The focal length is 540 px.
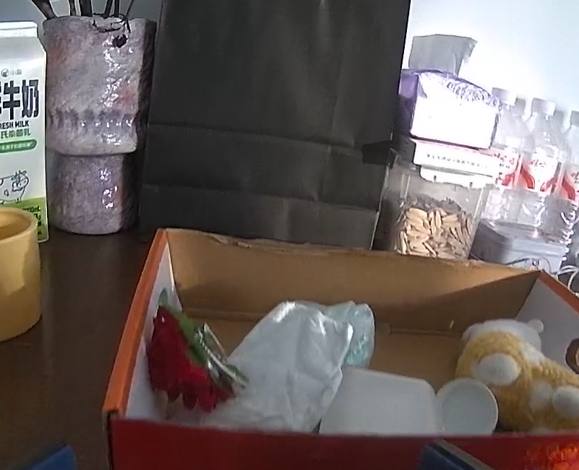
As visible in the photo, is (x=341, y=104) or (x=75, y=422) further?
(x=341, y=104)

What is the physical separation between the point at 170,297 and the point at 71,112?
26.1cm

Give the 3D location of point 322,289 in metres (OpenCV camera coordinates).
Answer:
(0.026, 0.043, 0.427)

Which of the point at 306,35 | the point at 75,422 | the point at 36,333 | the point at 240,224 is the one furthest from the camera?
the point at 240,224

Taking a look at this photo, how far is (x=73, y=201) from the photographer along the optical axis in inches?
22.29

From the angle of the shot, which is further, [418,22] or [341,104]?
[418,22]

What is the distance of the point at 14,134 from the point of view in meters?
0.483

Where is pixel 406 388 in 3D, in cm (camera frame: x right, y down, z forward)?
(6.7, 8.5, 29.1)

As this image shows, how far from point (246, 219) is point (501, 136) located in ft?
1.148

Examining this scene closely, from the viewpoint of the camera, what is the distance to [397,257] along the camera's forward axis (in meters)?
0.428

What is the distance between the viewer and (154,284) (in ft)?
1.037

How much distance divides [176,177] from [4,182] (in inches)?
7.13

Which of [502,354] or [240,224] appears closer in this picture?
[502,354]

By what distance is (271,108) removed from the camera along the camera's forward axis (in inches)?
21.91

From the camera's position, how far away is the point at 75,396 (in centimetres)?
30.3

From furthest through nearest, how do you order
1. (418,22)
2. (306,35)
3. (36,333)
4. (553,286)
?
1. (418,22)
2. (306,35)
3. (553,286)
4. (36,333)

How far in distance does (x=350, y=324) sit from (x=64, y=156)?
39.7 centimetres

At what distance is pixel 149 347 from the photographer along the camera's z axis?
10.51 inches

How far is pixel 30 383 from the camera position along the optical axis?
30.8 cm

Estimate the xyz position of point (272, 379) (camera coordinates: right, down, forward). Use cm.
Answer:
(-0.9, 7.8, 28.6)

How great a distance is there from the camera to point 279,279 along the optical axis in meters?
0.421

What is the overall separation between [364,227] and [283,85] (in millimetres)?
175

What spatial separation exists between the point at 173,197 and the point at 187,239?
0.598 feet
